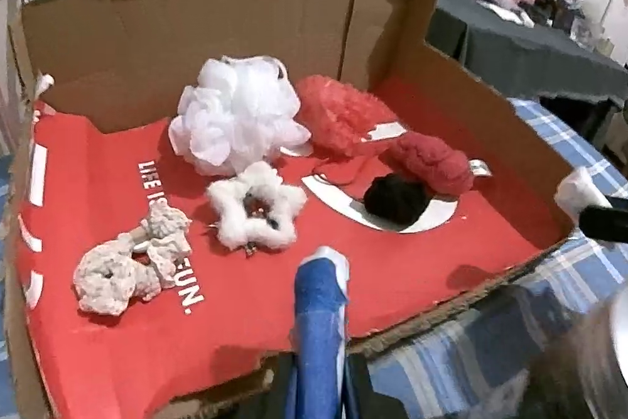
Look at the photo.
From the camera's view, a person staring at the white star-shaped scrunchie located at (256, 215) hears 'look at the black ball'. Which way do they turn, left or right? right
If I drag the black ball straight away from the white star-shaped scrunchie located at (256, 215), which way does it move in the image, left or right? right
